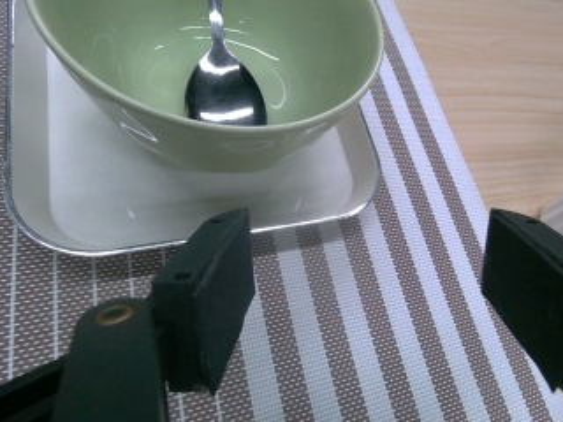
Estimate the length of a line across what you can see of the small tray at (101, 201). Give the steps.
Real size ~ 13.6 cm
Edges: (9, 116), (330, 219)
Size in the image = sqrt((330 - 9)**2 + (219 - 116)**2) = 337 px
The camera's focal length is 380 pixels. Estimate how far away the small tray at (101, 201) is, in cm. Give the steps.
Distance from the camera = focal length * real size / size in the image = 380 * 13.6 / 337 = 15.3 cm
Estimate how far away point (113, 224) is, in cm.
15.6
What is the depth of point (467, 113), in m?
0.26
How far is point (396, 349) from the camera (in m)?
0.17
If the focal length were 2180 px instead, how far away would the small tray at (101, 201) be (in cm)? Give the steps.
Distance from the camera = focal length * real size / size in the image = 2180 * 13.6 / 337 = 88.0 cm
